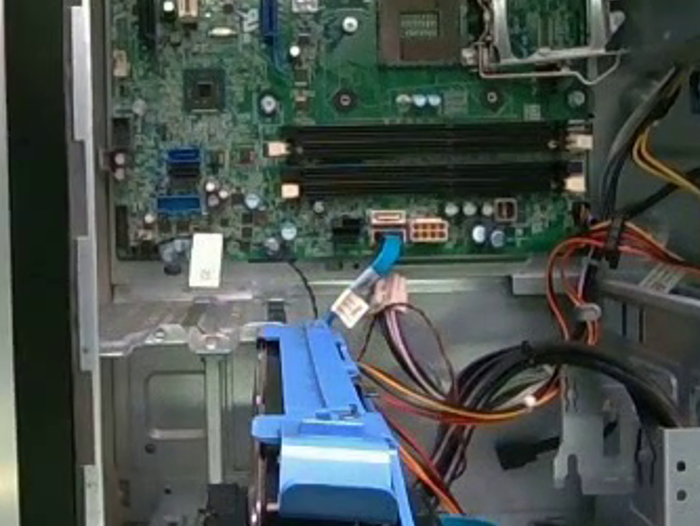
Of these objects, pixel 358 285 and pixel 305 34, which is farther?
pixel 305 34

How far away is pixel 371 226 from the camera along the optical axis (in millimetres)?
424

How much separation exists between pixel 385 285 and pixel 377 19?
13.5cm

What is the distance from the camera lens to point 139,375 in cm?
43.7

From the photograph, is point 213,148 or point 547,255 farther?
point 547,255

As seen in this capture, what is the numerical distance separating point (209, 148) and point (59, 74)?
0.524 ft

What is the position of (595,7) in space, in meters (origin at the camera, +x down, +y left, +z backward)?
(-0.123, -0.118, -0.405)

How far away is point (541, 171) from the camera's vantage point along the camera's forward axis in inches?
16.86

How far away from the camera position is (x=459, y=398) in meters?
0.40

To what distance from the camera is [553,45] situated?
0.43 metres

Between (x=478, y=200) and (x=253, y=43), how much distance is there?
140 mm

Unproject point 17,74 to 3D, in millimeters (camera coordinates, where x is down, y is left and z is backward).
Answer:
(-61, 107, -256)

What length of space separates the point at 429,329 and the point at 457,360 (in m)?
0.02

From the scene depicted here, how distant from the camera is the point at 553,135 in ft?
1.40

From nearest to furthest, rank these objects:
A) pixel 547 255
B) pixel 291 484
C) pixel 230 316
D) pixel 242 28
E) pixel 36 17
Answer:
pixel 291 484
pixel 36 17
pixel 230 316
pixel 242 28
pixel 547 255

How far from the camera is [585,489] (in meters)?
0.41

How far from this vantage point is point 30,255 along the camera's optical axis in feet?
0.86

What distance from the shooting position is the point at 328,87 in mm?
419

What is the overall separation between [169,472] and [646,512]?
233mm

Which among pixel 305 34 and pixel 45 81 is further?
pixel 305 34

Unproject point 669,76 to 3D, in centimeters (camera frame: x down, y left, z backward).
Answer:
(-9.3, -15.8, -42.4)

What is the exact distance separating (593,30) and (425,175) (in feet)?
0.35

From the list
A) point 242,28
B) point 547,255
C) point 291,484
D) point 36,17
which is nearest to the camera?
point 291,484
